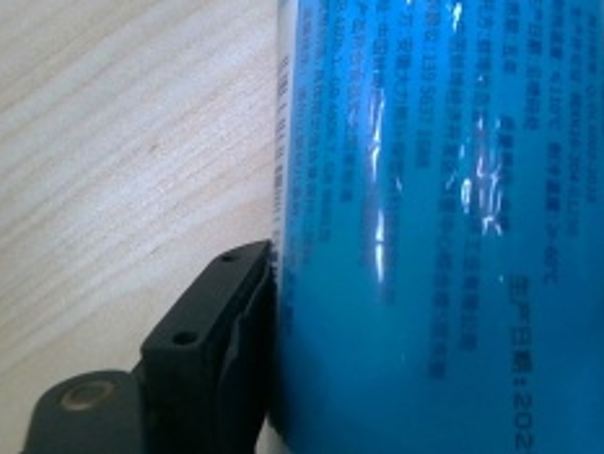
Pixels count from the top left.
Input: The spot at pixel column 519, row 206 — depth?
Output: about 7 centimetres
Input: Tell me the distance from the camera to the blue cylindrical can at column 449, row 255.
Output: about 7 centimetres
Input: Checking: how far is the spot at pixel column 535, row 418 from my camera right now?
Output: about 6 centimetres
